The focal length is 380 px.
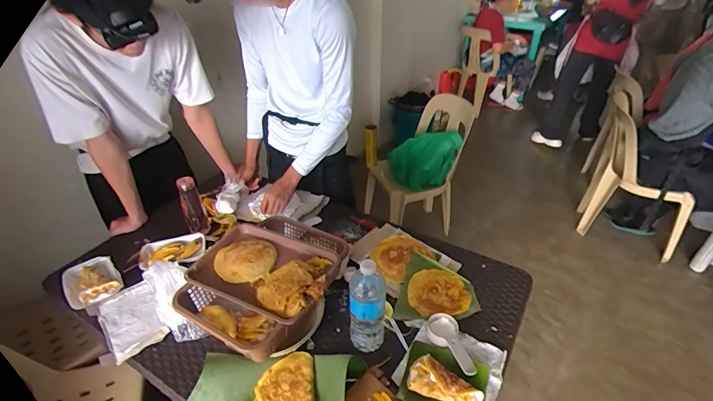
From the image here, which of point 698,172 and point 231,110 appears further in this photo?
point 698,172

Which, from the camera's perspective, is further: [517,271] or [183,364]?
[517,271]

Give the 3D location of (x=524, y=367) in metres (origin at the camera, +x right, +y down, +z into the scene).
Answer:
(0.698, 0.695, 1.583)

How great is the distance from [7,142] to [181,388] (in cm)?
84.9

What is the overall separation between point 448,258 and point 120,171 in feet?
3.179

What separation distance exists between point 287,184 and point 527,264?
1.430 meters

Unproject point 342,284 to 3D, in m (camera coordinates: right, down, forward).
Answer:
(-0.037, 0.222, 1.001)

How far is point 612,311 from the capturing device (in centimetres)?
177.0

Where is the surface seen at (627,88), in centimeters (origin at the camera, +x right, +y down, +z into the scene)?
(147.5, -61.0, 207.7)

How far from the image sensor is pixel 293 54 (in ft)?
3.692

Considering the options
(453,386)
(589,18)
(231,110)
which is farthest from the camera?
(589,18)

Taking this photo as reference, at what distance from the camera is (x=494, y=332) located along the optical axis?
2.963 feet

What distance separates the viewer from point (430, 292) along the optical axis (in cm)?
99.1

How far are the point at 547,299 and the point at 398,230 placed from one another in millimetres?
1060

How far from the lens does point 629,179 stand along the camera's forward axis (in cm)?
188.5

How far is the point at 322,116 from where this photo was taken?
119.1cm

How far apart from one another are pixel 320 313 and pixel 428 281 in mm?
316

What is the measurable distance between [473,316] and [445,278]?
0.412 ft

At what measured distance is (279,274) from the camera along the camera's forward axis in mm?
805

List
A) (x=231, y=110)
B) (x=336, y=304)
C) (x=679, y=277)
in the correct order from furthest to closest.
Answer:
(x=679, y=277) > (x=231, y=110) > (x=336, y=304)

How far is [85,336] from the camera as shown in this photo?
1178 millimetres

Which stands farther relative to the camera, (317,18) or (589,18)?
(589,18)

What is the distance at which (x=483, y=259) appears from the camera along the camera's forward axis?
107.8cm
